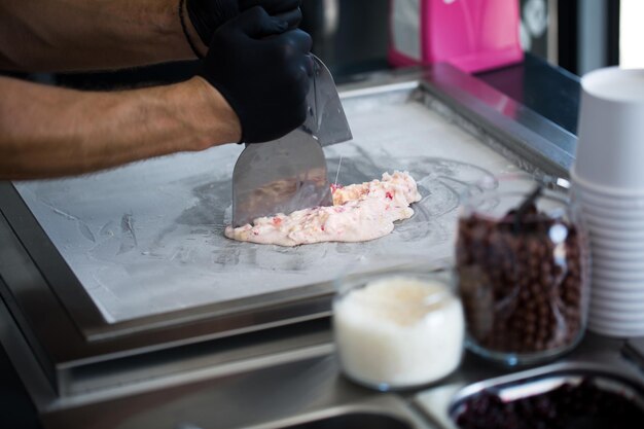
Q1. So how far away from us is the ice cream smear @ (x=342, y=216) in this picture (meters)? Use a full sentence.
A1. The depth of the ice cream smear @ (x=342, y=216) is 1.52 m.

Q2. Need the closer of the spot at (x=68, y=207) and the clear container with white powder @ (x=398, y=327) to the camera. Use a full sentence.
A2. Depth-wise, of the spot at (x=68, y=207) and the clear container with white powder @ (x=398, y=327), the nearer is the clear container with white powder @ (x=398, y=327).

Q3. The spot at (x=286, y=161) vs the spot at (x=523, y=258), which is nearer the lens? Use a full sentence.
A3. Between the spot at (x=286, y=161) and the spot at (x=523, y=258), the one more in the foreground is the spot at (x=523, y=258).

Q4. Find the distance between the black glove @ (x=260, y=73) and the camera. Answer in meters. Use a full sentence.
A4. The black glove @ (x=260, y=73) has a depth from the camera of 1.43 m.

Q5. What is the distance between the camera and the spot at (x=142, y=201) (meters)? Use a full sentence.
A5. The distance from the camera to the spot at (x=142, y=201) is 1.64 m.

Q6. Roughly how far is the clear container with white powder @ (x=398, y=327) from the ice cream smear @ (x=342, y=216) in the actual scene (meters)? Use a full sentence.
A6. The real-world distance between the clear container with white powder @ (x=398, y=327) and the ice cream smear @ (x=342, y=216) is approximately 0.34 m.

